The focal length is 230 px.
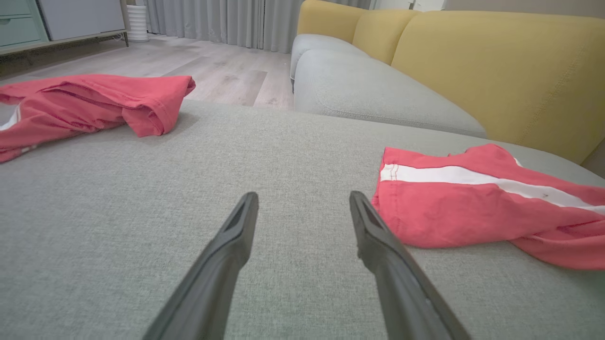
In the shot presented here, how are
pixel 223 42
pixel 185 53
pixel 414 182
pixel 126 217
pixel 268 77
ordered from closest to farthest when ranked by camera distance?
pixel 126 217 < pixel 414 182 < pixel 268 77 < pixel 185 53 < pixel 223 42

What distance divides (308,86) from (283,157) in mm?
634

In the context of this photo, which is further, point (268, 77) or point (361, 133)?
point (268, 77)

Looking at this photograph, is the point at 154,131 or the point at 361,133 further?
the point at 361,133

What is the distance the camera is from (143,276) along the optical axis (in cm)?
15.5

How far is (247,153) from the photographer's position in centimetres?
27.7

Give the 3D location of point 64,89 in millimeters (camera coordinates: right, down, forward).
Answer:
(-279, -106, 254)

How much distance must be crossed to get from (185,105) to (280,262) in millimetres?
337

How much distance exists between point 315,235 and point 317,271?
32 millimetres

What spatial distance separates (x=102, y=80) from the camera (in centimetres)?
27.2

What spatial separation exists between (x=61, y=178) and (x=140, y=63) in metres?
2.279

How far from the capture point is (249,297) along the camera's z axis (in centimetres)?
15.5

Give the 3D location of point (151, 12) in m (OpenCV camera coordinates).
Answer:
(-2.102, -2.332, 3.068)

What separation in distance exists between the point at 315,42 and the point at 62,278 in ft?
6.638

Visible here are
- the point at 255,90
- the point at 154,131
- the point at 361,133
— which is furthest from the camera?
the point at 255,90

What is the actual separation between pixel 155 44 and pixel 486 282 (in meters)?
3.528

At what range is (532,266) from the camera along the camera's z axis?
206 mm

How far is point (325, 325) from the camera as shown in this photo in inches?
5.93

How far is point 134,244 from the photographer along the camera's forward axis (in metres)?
0.170

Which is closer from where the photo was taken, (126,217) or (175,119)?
(126,217)

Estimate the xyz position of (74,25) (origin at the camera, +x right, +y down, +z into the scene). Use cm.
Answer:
(-176.8, -119.9, 165.7)

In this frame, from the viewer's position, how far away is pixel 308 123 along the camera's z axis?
15.38 inches

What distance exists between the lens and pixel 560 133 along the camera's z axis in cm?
62.2
